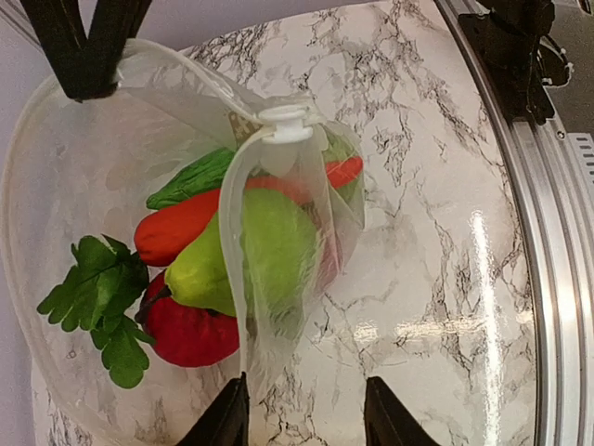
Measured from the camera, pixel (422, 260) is 27.0 centimetres away.
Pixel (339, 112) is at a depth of 34.4 centimetres.
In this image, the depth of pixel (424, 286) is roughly 26.2 centimetres.
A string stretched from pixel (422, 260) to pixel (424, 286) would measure 2.4 centimetres.
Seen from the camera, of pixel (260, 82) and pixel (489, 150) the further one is pixel (260, 82).
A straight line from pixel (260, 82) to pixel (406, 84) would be 19.5 centimetres long.
